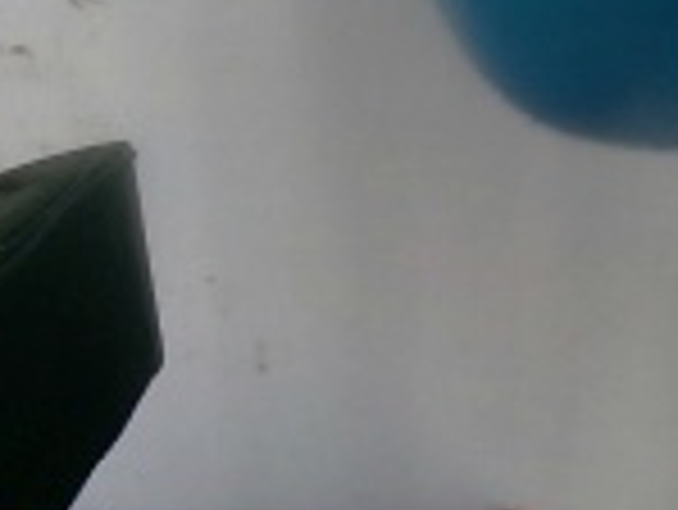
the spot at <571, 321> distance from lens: 11 in
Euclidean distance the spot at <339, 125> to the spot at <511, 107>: 2 in
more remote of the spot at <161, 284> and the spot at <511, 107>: the spot at <161, 284>
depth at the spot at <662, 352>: 11 in
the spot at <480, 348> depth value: 12 in
